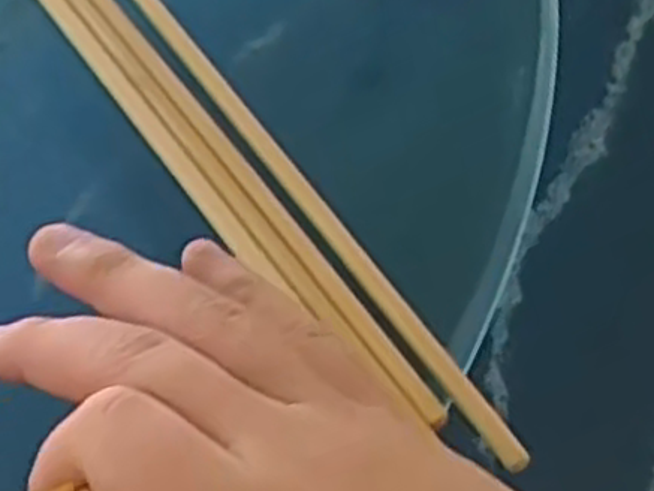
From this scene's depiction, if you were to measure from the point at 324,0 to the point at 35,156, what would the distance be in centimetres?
13.9

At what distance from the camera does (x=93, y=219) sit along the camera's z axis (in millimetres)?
369

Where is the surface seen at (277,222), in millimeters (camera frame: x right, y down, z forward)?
(-15, -7, 330)

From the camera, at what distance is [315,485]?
0.20 metres

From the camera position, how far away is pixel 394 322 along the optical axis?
31.7 cm

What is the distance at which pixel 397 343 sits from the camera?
1.032ft

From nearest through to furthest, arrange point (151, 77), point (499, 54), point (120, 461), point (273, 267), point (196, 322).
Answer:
point (120, 461) < point (196, 322) < point (273, 267) < point (151, 77) < point (499, 54)

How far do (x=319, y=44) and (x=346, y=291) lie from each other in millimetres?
144

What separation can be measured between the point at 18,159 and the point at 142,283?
0.498ft

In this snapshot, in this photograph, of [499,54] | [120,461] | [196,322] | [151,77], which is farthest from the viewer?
[499,54]

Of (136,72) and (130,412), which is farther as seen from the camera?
(136,72)

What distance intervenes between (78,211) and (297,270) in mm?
93

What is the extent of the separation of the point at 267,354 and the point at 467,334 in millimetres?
110

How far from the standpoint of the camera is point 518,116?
0.39m

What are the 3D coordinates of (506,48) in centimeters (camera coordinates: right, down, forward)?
(6.5, -7.2, 40.8)

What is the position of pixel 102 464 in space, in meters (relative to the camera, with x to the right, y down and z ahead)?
(-0.043, 0.042, 0.203)

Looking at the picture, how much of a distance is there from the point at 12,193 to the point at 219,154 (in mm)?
80

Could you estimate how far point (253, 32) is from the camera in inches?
17.20

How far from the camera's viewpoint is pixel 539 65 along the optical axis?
39.8 centimetres

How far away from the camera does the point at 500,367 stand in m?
0.36

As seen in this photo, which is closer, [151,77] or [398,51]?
[151,77]

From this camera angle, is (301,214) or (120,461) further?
(301,214)

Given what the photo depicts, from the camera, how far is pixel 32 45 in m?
0.40
